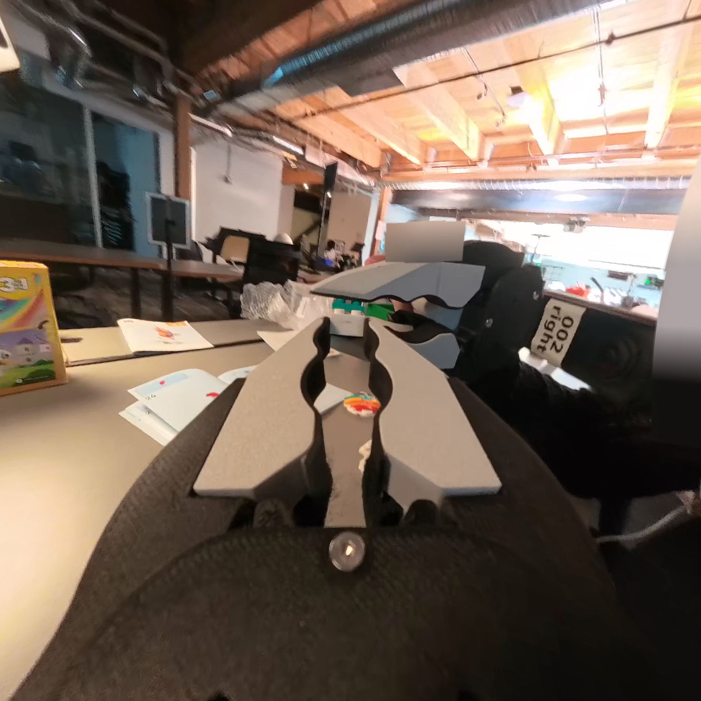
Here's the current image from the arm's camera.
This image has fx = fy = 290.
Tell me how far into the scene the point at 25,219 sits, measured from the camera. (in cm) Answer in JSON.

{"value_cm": 221.2}

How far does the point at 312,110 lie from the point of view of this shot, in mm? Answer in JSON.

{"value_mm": 4597}

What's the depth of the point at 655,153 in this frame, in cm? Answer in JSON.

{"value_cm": 395.4}

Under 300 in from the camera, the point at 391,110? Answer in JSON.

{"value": true}

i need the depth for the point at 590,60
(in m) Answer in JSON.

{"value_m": 3.153}

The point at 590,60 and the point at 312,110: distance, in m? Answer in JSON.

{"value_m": 3.535}

